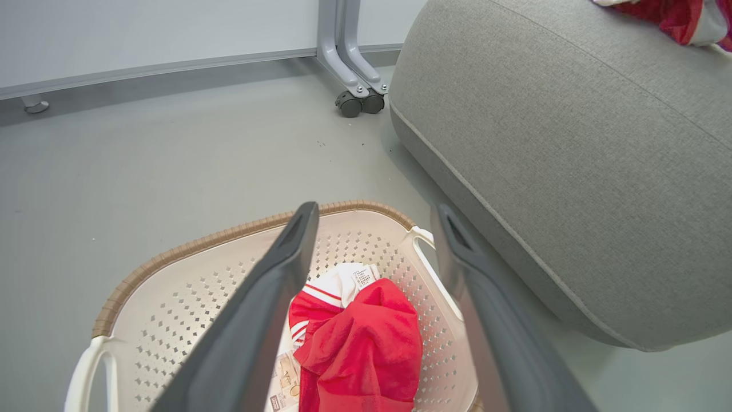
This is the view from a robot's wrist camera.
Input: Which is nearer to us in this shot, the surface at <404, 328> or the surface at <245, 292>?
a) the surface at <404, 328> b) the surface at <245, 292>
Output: b
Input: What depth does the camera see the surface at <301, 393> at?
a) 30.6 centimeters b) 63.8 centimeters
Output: a
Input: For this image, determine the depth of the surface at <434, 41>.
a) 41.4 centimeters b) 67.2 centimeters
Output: a
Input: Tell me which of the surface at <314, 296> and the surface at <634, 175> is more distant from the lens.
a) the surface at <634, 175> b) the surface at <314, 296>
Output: b
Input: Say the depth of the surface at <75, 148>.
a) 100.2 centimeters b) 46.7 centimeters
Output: b
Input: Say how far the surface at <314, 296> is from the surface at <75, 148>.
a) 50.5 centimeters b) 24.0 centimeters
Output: a
